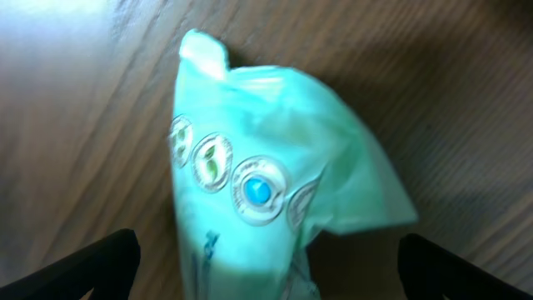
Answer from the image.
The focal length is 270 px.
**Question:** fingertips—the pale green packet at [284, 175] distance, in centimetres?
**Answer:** 4.7 centimetres.

